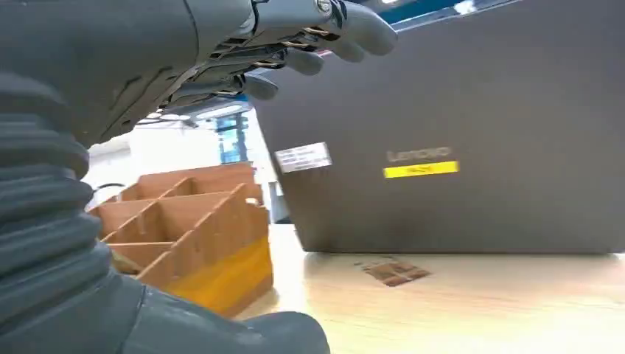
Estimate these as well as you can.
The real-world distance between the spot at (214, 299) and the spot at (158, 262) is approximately 0.069 m.
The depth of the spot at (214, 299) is 0.269 m.
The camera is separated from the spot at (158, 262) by 0.221 m.
